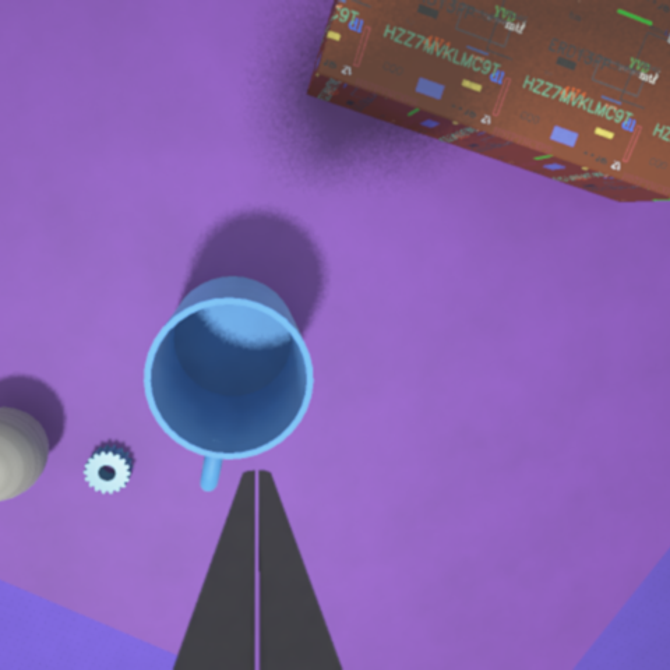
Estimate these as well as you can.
Looking at this frame, how far are the fingertips from the box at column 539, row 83? Use a full sentence.
Measured from the fingertips, the box is 10.3 in away.

what sideways move puts the gripper in line with the gear? Use a full sentence.
In the left-right direction, the gear is displaced from the claw by 4.1 in to the left.

Which one is less far from the gripper tips: the point at column 7, row 119 or the mug? Use a full sentence.
The fingertips lie closer to one of the point at column 7, row 119 and the mug: the mug.

